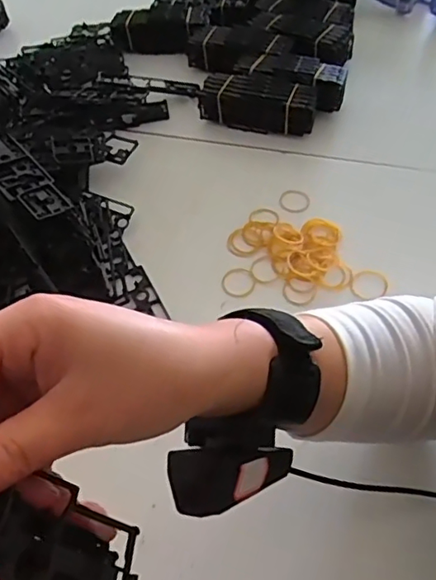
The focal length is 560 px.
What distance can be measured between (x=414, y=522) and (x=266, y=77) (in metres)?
0.46

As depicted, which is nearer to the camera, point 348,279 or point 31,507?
point 31,507

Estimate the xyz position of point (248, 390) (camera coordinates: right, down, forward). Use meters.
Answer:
(0.013, 0.044, 0.251)

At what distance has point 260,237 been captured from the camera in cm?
52.8

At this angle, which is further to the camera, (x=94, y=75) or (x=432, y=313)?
(x=94, y=75)

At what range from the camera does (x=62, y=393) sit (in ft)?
0.67

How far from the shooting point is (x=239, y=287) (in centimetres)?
49.2

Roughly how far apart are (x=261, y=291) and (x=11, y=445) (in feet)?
1.03

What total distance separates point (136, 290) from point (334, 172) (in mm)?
259

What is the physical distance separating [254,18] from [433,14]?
261 millimetres

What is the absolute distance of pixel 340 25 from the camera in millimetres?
676

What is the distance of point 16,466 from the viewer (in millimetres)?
196

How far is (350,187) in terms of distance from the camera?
2.011 feet

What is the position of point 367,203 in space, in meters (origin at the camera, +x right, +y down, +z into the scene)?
(0.170, -0.099, 0.625)

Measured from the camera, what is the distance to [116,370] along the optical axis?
21.1 cm

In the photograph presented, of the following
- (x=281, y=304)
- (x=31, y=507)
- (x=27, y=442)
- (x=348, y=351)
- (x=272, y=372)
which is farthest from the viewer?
(x=281, y=304)

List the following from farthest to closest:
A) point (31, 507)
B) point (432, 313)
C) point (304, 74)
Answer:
1. point (304, 74)
2. point (432, 313)
3. point (31, 507)

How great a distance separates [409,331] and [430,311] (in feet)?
0.11

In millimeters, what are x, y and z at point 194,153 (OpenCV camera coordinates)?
(-26, -150, 602)

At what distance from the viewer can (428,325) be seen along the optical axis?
33.8cm

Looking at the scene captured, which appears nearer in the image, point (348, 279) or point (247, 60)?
point (348, 279)

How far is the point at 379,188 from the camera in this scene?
1.993 ft

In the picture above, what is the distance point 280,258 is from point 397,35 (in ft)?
1.58
